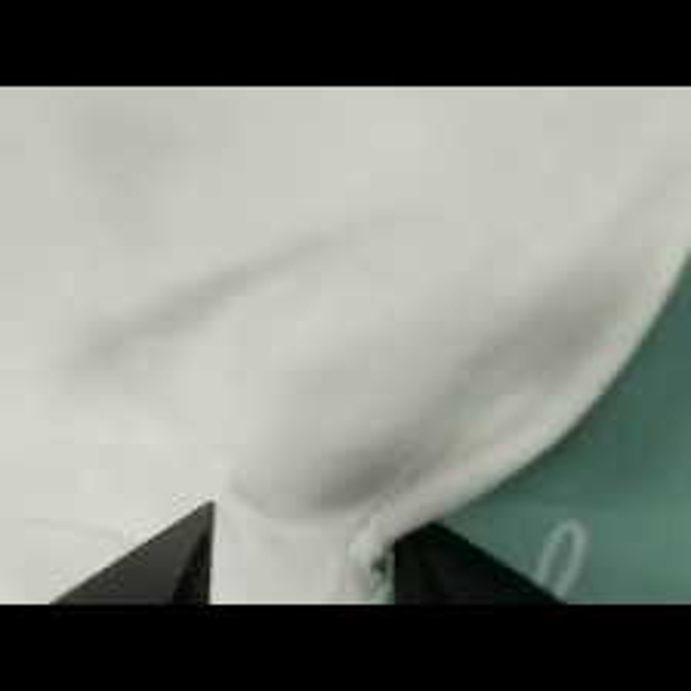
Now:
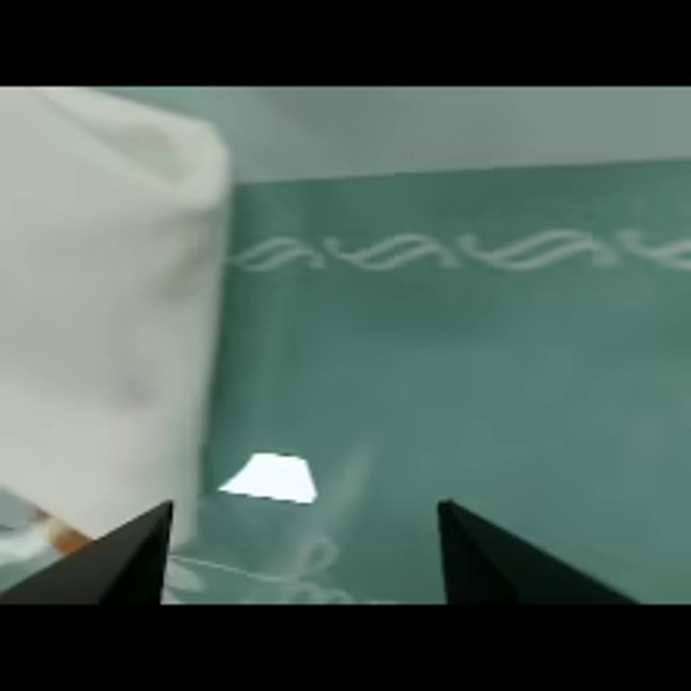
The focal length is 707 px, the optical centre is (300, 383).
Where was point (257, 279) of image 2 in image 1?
moved
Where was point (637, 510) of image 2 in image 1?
out of view
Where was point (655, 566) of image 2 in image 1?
out of view
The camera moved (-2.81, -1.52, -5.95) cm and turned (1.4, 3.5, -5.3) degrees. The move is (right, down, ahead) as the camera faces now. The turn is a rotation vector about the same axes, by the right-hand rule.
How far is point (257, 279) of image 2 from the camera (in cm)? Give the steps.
Same point in image 1: it moved, so can't triangulate
Depth ≈ 21.7 cm
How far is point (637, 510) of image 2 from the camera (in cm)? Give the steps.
Same point in image 1: out of view, so can't triangulate
Depth ≈ 19.1 cm
